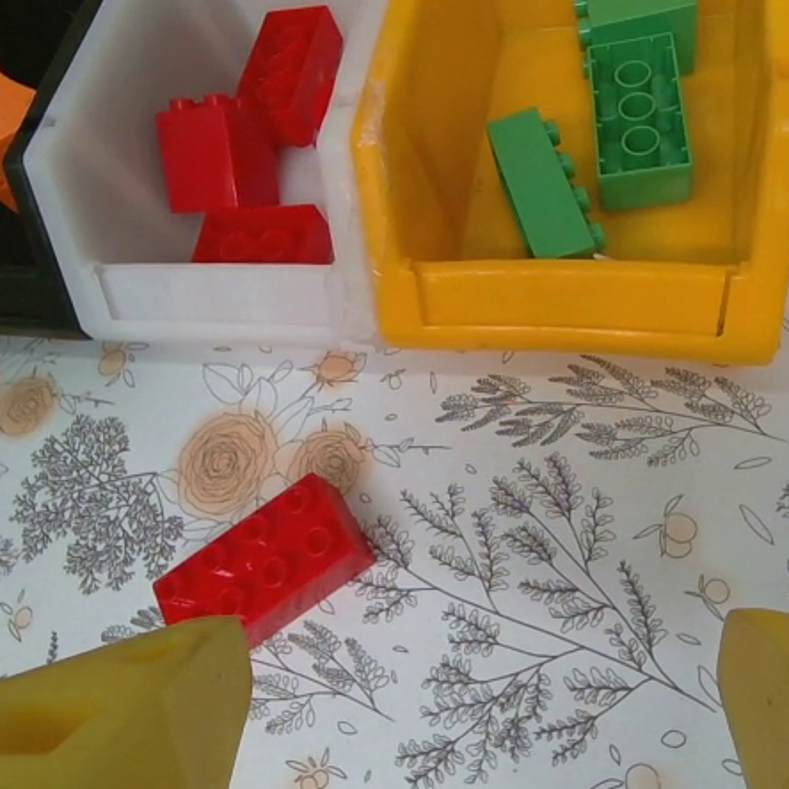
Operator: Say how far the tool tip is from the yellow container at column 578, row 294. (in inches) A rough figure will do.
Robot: 5 in.
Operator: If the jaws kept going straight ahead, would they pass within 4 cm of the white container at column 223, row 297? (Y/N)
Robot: N.
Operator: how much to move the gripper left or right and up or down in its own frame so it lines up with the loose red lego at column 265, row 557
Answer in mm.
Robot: Left 66 mm, down 68 mm.
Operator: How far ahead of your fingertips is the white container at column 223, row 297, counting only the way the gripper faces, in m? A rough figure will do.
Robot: 0.16 m.
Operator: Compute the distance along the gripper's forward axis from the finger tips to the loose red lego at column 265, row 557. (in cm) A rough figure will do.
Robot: 10 cm.
